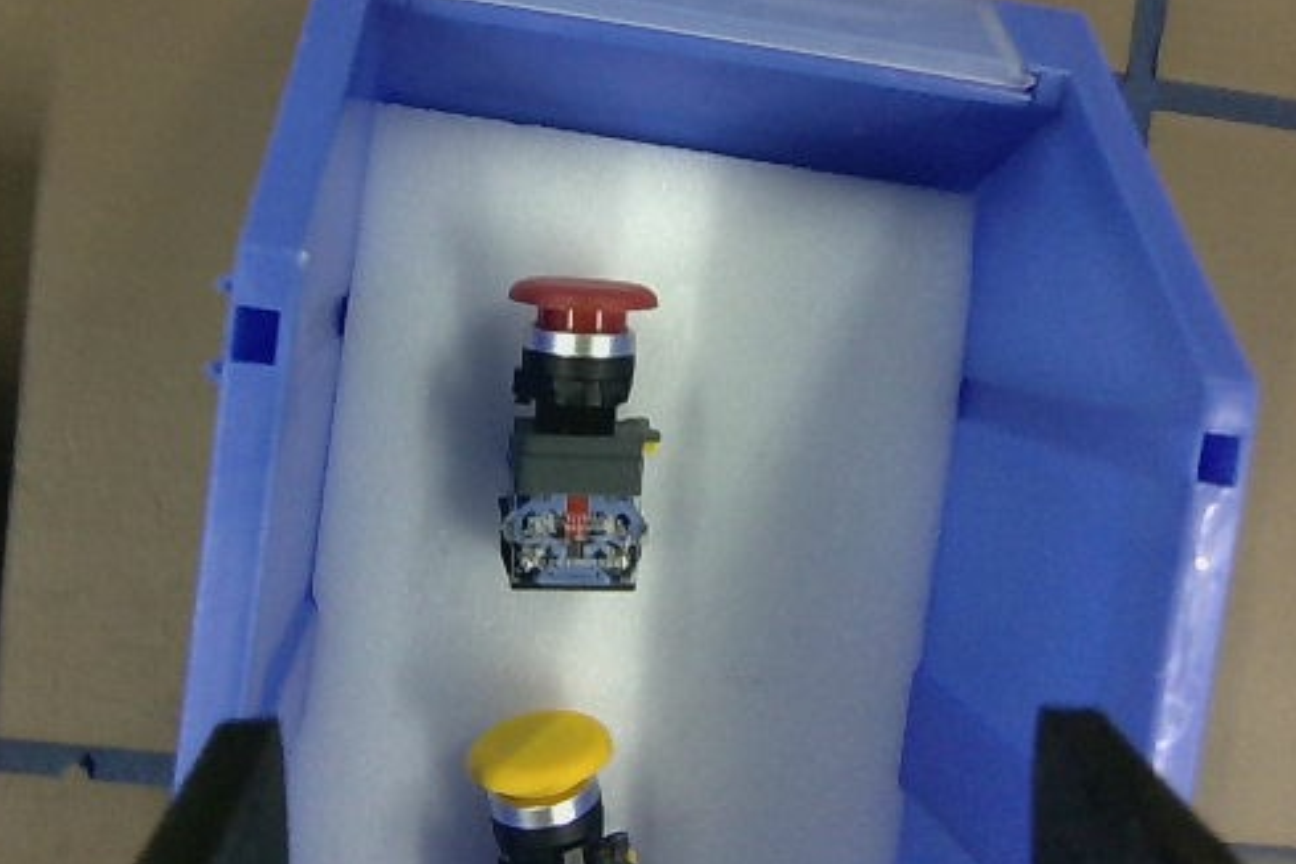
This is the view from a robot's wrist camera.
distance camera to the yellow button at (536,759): 312 millimeters
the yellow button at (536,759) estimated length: 36 millimeters
